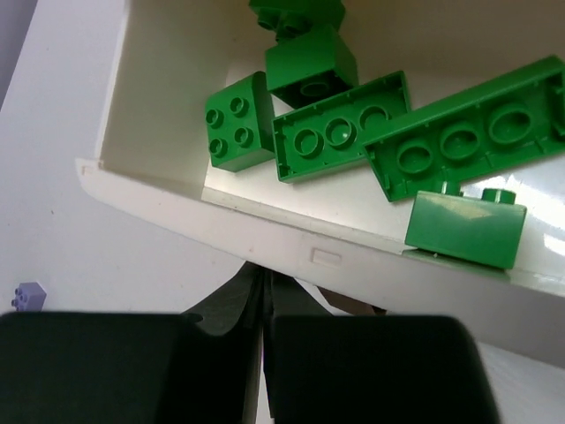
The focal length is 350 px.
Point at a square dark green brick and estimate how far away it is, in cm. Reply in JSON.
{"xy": [311, 68], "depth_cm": 15.9}
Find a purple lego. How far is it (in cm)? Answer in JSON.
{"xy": [30, 295], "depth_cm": 42.7}
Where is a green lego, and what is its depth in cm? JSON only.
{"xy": [523, 124], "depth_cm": 13.5}
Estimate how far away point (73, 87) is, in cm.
45.3
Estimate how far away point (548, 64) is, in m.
0.123
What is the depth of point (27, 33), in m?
0.537
